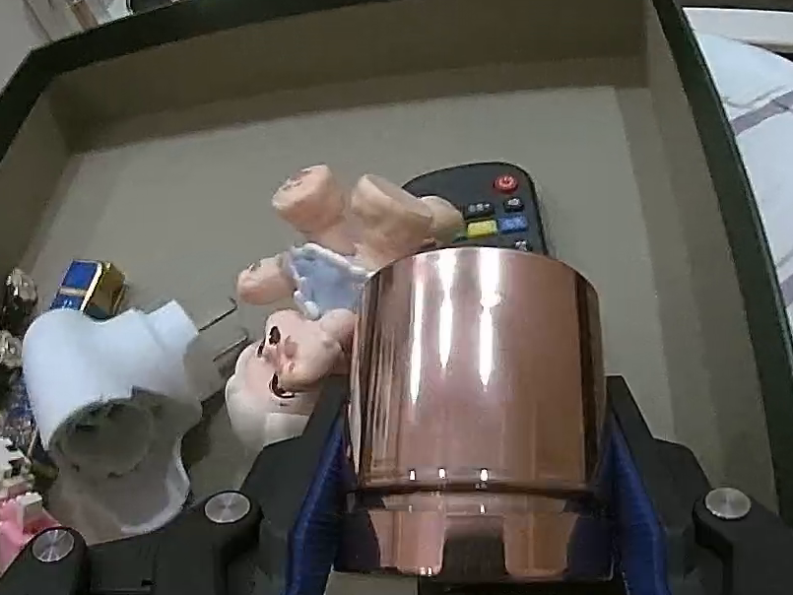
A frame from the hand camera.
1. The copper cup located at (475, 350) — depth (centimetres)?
Roughly 9.2 cm from the viewpoint.
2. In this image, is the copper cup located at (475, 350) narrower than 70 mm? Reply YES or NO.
YES
